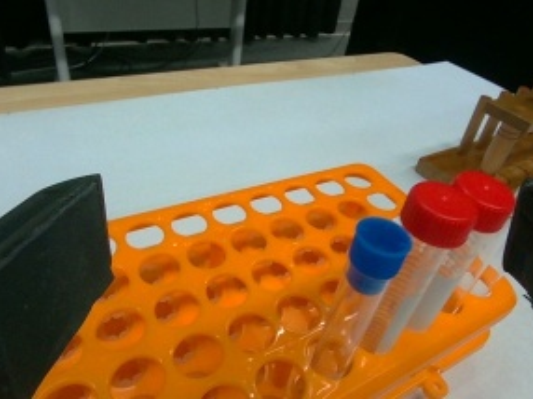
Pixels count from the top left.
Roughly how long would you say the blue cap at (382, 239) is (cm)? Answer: 2.2 centimetres end to end.
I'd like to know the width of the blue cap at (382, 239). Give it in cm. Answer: Looks like 1.4 centimetres.
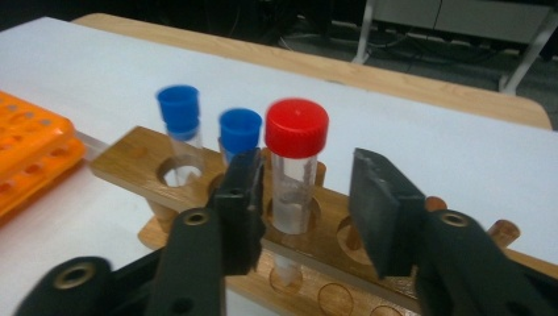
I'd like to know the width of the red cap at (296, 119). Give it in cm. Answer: Looks like 1.9 centimetres.
